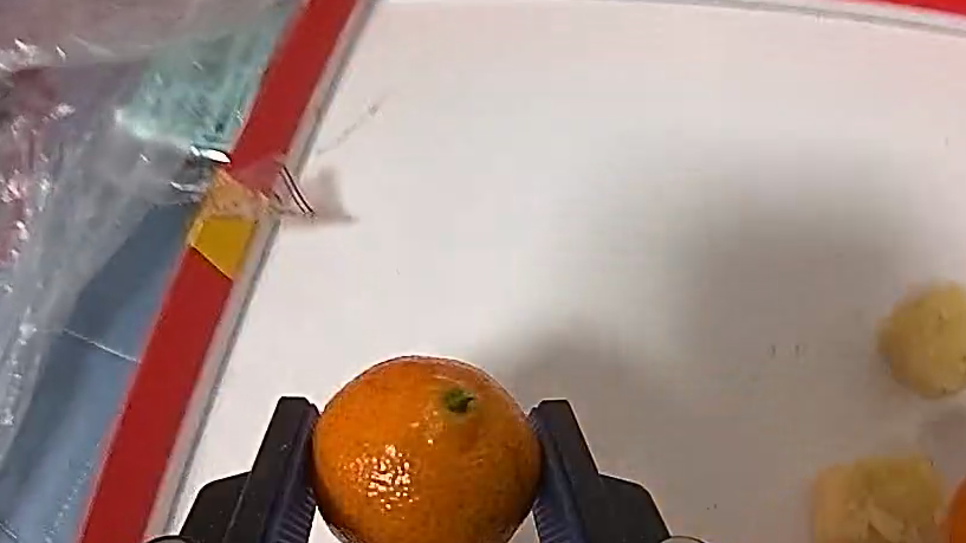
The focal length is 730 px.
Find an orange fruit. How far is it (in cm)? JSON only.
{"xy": [429, 461], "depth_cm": 9.4}
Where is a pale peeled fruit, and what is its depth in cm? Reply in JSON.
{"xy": [934, 338], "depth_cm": 13.5}
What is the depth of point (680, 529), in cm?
14.5
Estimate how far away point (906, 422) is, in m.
0.142
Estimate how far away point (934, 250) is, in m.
0.161
